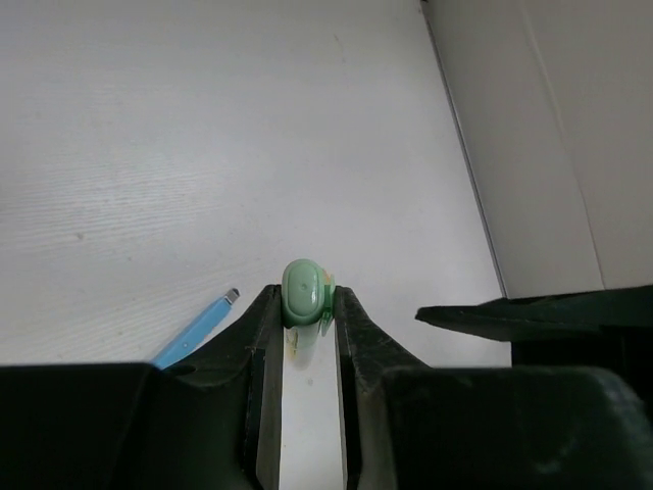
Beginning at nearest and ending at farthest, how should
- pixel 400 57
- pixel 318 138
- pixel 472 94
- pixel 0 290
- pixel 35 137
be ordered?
pixel 0 290 → pixel 35 137 → pixel 318 138 → pixel 400 57 → pixel 472 94

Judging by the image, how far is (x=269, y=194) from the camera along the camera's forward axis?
44.8 centimetres

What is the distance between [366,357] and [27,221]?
0.324 meters

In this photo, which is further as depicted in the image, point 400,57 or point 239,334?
point 400,57

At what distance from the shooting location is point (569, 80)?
67.4 cm

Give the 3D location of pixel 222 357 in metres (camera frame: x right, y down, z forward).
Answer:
(-0.022, 0.022, 0.081)

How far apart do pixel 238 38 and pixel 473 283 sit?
0.527 meters

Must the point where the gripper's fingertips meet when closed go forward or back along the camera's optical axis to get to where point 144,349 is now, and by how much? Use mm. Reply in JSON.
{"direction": "forward", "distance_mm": 188}

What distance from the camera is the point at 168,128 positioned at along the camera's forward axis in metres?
0.384

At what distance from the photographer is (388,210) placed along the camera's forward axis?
57.9cm

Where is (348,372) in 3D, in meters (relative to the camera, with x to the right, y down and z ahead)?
(0.002, 0.010, 0.034)

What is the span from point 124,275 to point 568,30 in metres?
0.765

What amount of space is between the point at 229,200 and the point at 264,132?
0.326ft

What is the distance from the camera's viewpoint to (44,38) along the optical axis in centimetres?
32.6

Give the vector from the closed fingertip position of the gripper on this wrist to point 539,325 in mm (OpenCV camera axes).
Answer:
(89, 13, 7)

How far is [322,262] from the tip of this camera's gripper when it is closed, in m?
0.332

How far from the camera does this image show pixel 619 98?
63.2 centimetres

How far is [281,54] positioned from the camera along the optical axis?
494 millimetres

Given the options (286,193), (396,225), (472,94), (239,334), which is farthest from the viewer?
(472,94)

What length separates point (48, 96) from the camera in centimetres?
32.1

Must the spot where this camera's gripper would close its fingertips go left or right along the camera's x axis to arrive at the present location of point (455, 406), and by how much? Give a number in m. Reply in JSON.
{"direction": "right", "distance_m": 0.016}

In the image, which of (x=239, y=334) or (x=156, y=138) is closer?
(x=239, y=334)

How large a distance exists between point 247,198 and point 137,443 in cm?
41.0

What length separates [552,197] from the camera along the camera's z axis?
0.731 meters

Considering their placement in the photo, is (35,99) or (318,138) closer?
(35,99)

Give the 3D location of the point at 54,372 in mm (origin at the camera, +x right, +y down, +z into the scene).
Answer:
(-24, 11, 34)

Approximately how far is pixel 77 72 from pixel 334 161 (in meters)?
0.291
